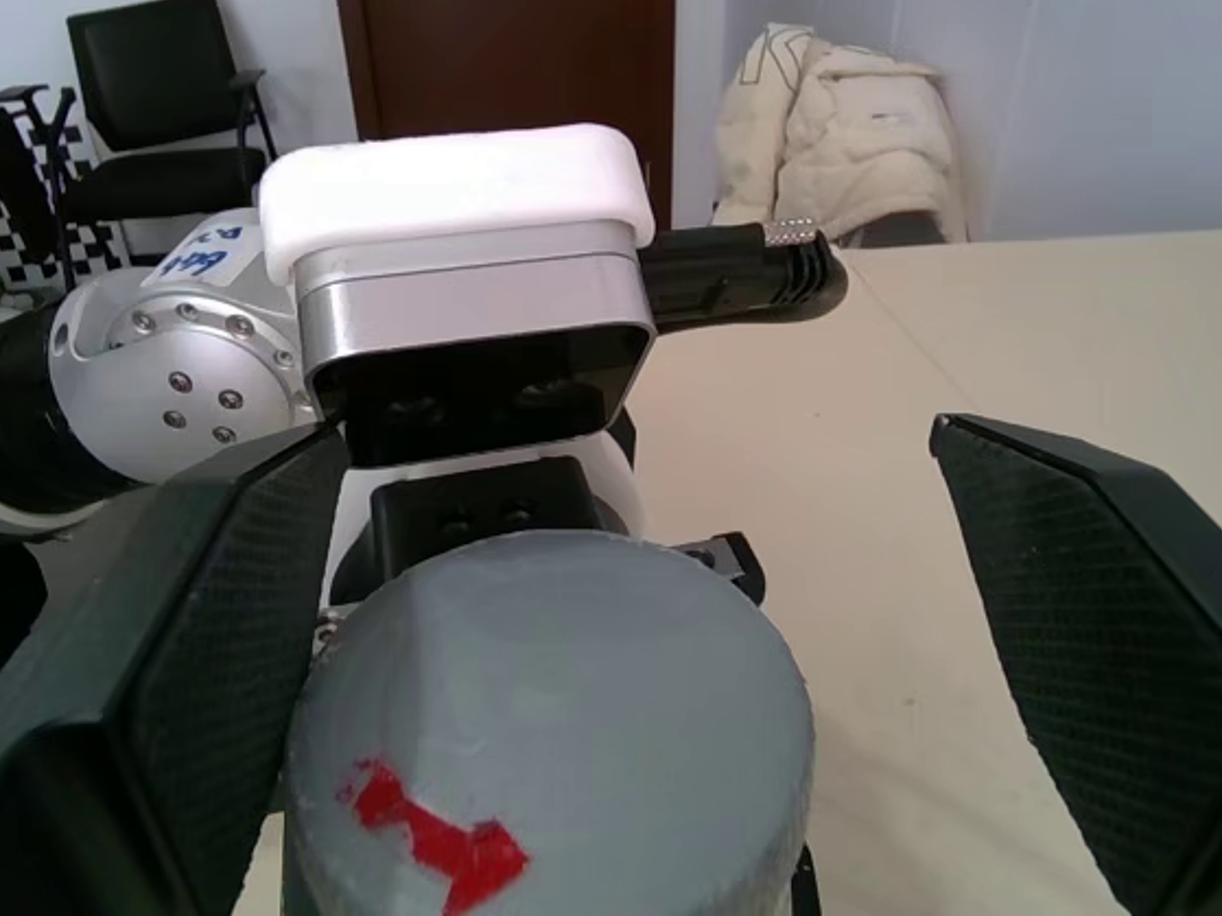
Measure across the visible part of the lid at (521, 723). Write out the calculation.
True size ~ 4.7 cm
Opposite edges: (294, 723), (812, 723)
Apparent size = 812 - 294 = 518 px
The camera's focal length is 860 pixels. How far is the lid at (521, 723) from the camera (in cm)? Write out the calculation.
Depth = focal length * true size / apparent size = 860 * 4.7 / 518 = 7.8 cm
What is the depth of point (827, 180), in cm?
113.7
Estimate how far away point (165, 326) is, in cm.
19.1
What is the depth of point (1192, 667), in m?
0.061
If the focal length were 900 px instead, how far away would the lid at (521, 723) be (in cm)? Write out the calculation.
Depth = focal length * true size / apparent size = 900 * 4.7 / 518 = 8.2 cm
